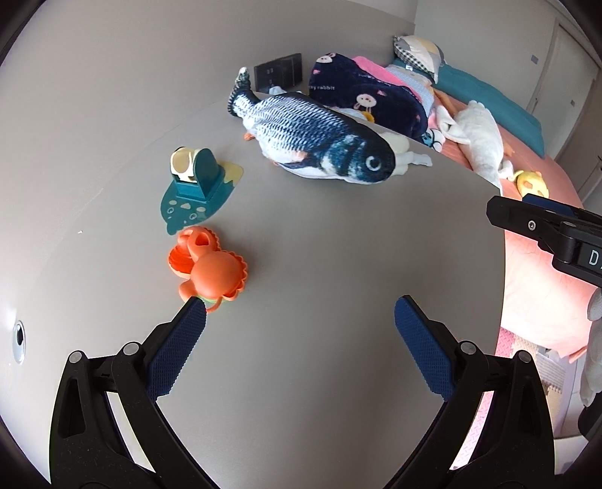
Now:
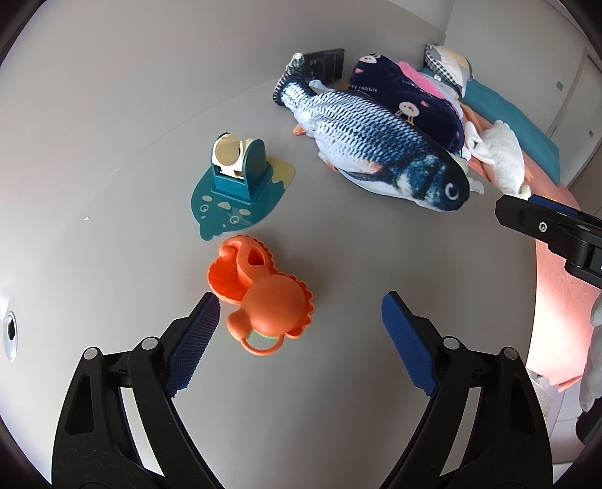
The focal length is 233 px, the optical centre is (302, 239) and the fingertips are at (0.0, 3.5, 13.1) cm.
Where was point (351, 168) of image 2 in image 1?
[284, 160]
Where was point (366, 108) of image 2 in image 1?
[295, 106]
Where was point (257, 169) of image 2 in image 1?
[211, 173]
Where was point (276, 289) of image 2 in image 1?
[215, 262]
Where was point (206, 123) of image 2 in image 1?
[172, 140]
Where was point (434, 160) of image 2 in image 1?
[353, 139]
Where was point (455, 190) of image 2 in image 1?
[377, 161]
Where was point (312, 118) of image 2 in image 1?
[255, 123]
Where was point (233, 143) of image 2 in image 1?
[186, 154]
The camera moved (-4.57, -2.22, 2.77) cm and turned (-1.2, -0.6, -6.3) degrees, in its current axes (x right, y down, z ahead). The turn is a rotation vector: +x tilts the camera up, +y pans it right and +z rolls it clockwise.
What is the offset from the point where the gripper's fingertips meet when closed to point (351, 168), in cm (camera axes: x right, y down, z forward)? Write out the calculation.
In image 1: (284, 160)
Lens distortion: small
Corrected for the turn = (284, 160) rotated by (1.2, 0.6, 6.3) degrees = (295, 153)
Parallax in x = 295 - 351 = -56 px
Pixels from centre = 295 - 302 = -7 px
Depth = (focal length * move right - pixels from centre * move ahead) / parallax = (233 * (-4.57) - (-7) * 2.77) / (-56) = (-1064.81 - (-19.39)) / (-56) = -1045.42 / (-56) = 18.7 cm
Right of the camera: about 4.1 cm
Down from the camera: about -6.0 cm
Offset = (right, down, depth) - fingertips = (4.1, -6.0, 18.7) - (0.0, 3.5, 13.1) = (4.1, -9.5, 5.6) cm
If I closed now, would that point be between the fingertips? no
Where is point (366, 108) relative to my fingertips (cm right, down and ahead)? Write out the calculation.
In image 1: (295, 106)
Lens distortion: too large to triangulate
Depth by eye: about 17.7 cm
Right of the camera: about 5.7 cm
Down from the camera: about -11.5 cm
Offset = (right, down, depth) - fingertips = (5.7, -11.5, 17.7) - (0.0, 3.5, 13.1) = (5.7, -15.0, 4.6) cm
If I closed now, would that point be between the fingertips? no
